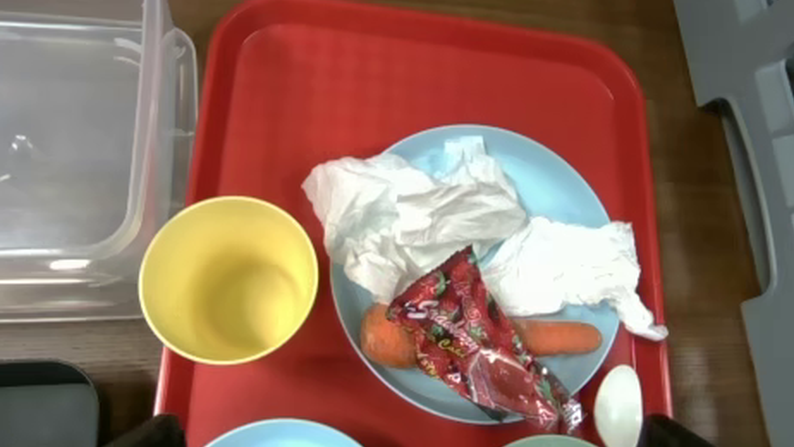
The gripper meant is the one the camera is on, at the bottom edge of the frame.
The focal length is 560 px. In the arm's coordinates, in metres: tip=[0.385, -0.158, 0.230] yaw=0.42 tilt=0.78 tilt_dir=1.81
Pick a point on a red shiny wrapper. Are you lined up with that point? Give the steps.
Red shiny wrapper: pixel (475, 356)
Spot straight below the gripper: (340, 426)
Gap right in the picture ≈ 0.070 m
Gap up in the picture ≈ 0.038 m
Picture right, in the arm's axes = (cos(yaw), sin(yaw)) = (cos(0.42), sin(0.42)) = (0.913, 0.408)
Picture up, in the arm's axes = (-sin(yaw), cos(yaw)) = (-0.408, 0.913)
Move = gap right × picture right + gap up × picture up = 0.070 × (0.913, 0.408) + 0.038 × (-0.408, 0.913) = (0.048, 0.063) m
Target = tip + move = (0.385, -0.158) + (0.048, 0.063) = (0.433, -0.095) m
Distance to move = √(0.048² + 0.063²) = 0.079 m
Lined up (within 0.02 m)? 0.079 ≥ 0.02, so no
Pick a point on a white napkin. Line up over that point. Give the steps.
White napkin: pixel (403, 215)
Spot straight below the gripper: (340, 426)
Gap right in the picture ≈ 0.026 m
Gap up in the picture ≈ 0.112 m
Picture right, in the arm's axes = (cos(yaw), sin(yaw)) = (cos(0.42), sin(0.42)) = (0.913, 0.408)
Picture up, in the arm's axes = (-sin(yaw), cos(yaw)) = (-0.408, 0.913)
Move = gap right × picture right + gap up × picture up = 0.026 × (0.913, 0.408) + 0.112 × (-0.408, 0.913) = (-0.022, 0.113) m
Target = tip + move = (0.385, -0.158) + (-0.022, 0.113) = (0.363, -0.045) m
Distance to move = √((-0.022)² + 0.113²) = 0.115 m
Lined up to begin with (within 0.02 m)? 0.115 ≥ 0.02, so no
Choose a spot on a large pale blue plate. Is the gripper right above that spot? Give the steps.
Large pale blue plate: pixel (559, 198)
Spot straight below the gripper: (340, 426)
Gap right in the picture ≈ 0.135 m
Gap up in the picture ≈ 0.146 m
Picture right, in the arm's axes = (cos(yaw), sin(yaw)) = (cos(0.42), sin(0.42)) = (0.913, 0.408)
Picture up, in the arm's axes = (-sin(yaw), cos(yaw)) = (-0.408, 0.913)
Move = gap right × picture right + gap up × picture up = 0.135 × (0.913, 0.408) + 0.146 × (-0.408, 0.913) = (0.064, 0.188) m
Target = tip + move = (0.385, -0.158) + (0.064, 0.188) = (0.449, 0.030) m
Distance to move = √(0.064² + 0.188²) = 0.199 m
Lined up (within 0.02 m)? 0.199 ≥ 0.02, so no
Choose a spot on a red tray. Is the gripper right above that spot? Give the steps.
Red tray: pixel (337, 74)
Spot straight below the gripper: (340, 426)
Gap right in the picture ≈ -0.014 m
Gap up in the picture ≈ 0.225 m
Picture right, in the arm's axes = (cos(yaw), sin(yaw)) = (cos(0.42), sin(0.42)) = (0.913, 0.408)
Picture up, in the arm's axes = (-sin(yaw), cos(yaw)) = (-0.408, 0.913)
Move = gap right × picture right + gap up × picture up = -0.014 × (0.913, 0.408) + 0.225 × (-0.408, 0.913) = (-0.105, 0.200) m
Target = tip + move = (0.385, -0.158) + (-0.105, 0.200) = (0.280, 0.042) m
Distance to move = √((-0.105)² + 0.200²) = 0.226 m
Lined up (within 0.02 m)? 0.226 ≥ 0.02, so no
